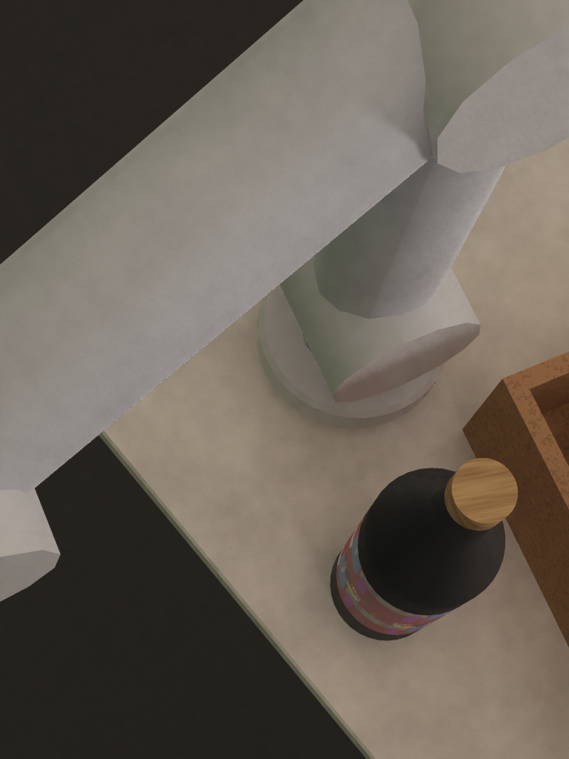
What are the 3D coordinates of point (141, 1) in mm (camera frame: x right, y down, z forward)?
(-247, -652, 2034)

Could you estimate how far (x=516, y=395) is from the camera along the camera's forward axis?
0.73 meters

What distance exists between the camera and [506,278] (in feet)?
2.92

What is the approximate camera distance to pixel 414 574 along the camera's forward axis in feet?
2.00

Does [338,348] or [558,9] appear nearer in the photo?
[558,9]

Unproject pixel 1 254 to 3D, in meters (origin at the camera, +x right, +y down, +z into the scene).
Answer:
(-0.449, -0.198, 1.874)

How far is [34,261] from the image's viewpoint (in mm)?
468

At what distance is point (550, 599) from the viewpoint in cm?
80.8

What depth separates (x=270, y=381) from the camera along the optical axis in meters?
0.85

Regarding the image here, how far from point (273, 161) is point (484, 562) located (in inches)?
10.40

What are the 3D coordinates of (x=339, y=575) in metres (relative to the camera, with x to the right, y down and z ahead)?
(0.035, 0.126, 0.756)

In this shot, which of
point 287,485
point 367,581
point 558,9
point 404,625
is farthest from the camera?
point 287,485

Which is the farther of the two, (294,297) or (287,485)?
(287,485)

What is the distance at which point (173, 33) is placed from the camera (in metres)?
2.02

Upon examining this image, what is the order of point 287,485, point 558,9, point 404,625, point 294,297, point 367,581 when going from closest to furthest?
point 558,9 < point 367,581 < point 404,625 < point 294,297 < point 287,485

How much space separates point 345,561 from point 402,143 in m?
0.34

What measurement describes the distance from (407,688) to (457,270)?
30.9 centimetres

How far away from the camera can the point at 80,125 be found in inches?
76.88

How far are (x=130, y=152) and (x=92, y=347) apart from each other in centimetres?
8.2

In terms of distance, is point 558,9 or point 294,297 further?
point 294,297

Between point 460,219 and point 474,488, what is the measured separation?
148mm

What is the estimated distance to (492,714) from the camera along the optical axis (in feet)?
2.60

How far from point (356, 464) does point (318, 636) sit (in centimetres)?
12.3
